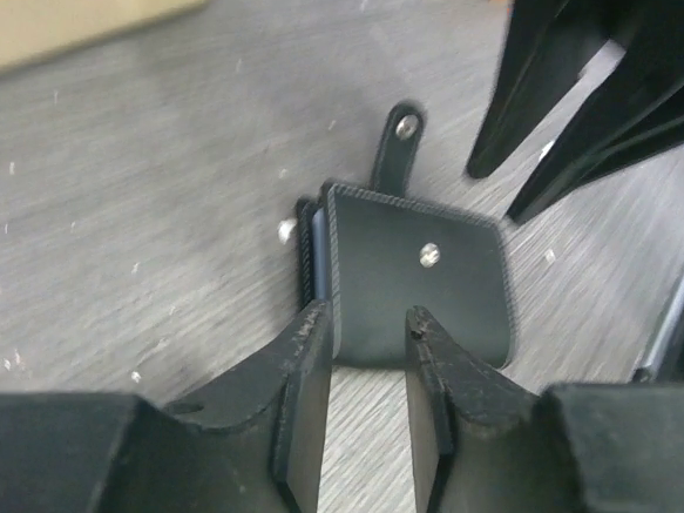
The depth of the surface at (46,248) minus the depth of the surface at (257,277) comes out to -0.035 metres.
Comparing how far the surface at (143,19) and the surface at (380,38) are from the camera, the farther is the surface at (380,38).
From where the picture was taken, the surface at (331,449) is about 0.190 metres away.
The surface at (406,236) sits 0.214 metres from the camera.
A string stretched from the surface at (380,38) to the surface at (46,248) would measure 0.219 metres.
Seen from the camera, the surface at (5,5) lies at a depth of 0.147 metres.
